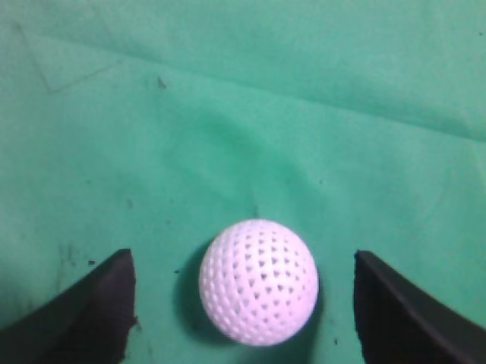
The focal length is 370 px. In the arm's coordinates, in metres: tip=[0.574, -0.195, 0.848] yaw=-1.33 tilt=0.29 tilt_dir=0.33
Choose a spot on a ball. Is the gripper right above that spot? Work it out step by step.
Ball: at (258, 283)
Where the gripper would land: (241, 246)
Offset right in the picture ≈ 0.005 m
Offset up in the picture ≈ -0.008 m
Picture right, in the arm's axes = (cos(yaw), sin(yaw)) = (cos(-1.33), sin(-1.33)) = (0.238, -0.971)
Picture up, in the arm's axes = (-sin(yaw), cos(yaw)) = (0.971, 0.238)
Move = offset right × picture right + offset up × picture up = 0.005 × (0.238, -0.971) + (-0.008) × (0.971, 0.238) = (-0.007, -0.007) m
Goal = tip + move = (0.574, -0.195) + (-0.007, -0.007) = (0.567, -0.202) m
Length of the move = √((-0.007)² + (-0.007)²) = 0.010 m
Lined up (within 0.02 m)? 0.010 < 0.02, so yes
